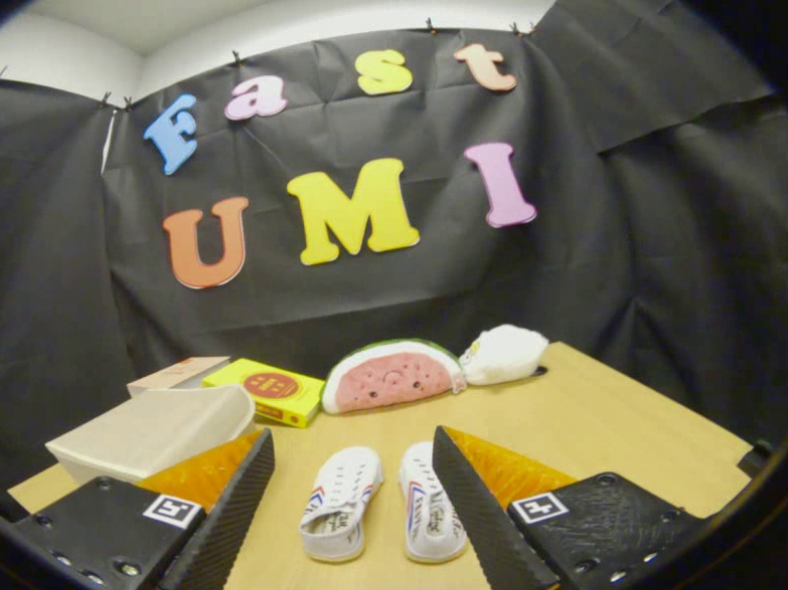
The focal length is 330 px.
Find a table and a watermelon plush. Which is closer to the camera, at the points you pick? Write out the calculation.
Table: at (613, 421), depth ≈ 32.0 cm
Watermelon plush: at (392, 378), depth ≈ 60.3 cm
Comparison: 32.0 < 60.3
Closer: table
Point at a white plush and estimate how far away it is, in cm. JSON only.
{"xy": [504, 354], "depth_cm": 58.1}
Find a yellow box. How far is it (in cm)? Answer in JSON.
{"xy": [266, 391], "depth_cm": 61.2}
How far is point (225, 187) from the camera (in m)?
0.972
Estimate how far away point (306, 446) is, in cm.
47.2
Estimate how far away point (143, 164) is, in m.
0.989
